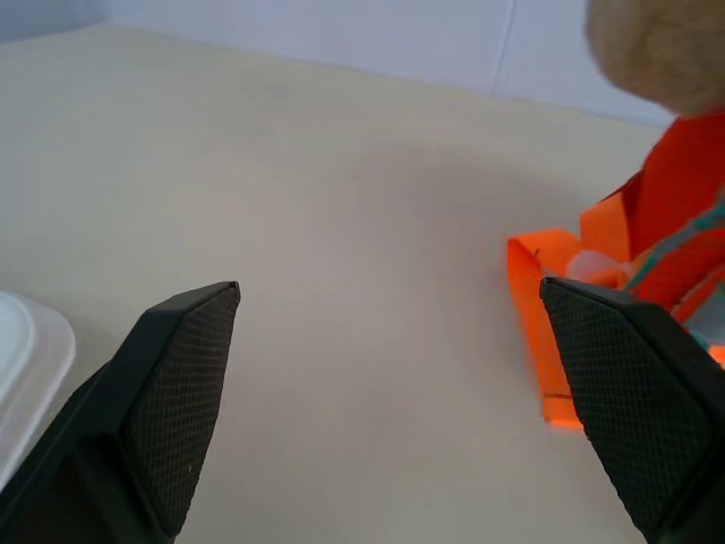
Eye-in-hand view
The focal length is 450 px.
Q: If you measured from the camera, would the spot at pixel (x=517, y=239) or the spot at pixel (x=522, y=95) be closer?
A: The spot at pixel (x=517, y=239).
Q: Compute the depth of the spot at pixel (x=682, y=384) in camera coordinates. Use cm.
A: About 6.1 centimetres.
Q: So how far away from us is the spot at pixel (x=707, y=214) in this picture, in cm?
A: About 14.6 centimetres.
Q: Tell me whether the spot at pixel (x=510, y=82) is closer to the camera than the spot at pixel (x=587, y=425). (Y/N)
A: N.
Q: The spot at pixel (x=522, y=95) from the spot at pixel (x=682, y=384), distance, in cm?
A: About 51.8 centimetres.
Q: Say the depth of the spot at pixel (x=471, y=88). Use cm.
A: About 52.2 centimetres.
